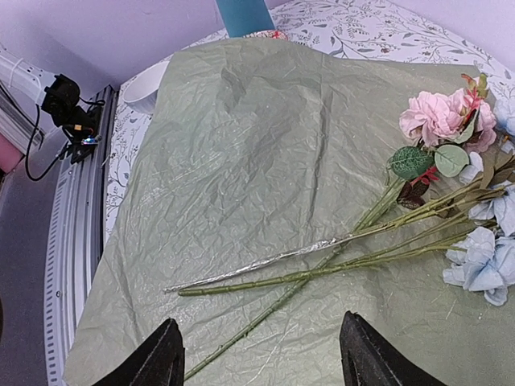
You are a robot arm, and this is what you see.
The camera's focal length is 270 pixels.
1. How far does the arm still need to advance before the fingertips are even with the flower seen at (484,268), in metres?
0.057 metres ahead.
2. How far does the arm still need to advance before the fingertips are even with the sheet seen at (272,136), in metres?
0.262 metres ahead.
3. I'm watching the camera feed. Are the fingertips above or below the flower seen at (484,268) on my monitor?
In the image, the fingertips are below the flower seen at (484,268).
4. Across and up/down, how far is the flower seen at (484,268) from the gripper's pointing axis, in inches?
The gripper should go 7.0 inches to the right and 1.5 inches down.
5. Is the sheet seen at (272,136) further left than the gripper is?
no
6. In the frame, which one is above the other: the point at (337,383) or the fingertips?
In the frame, the fingertips are above the point at (337,383).
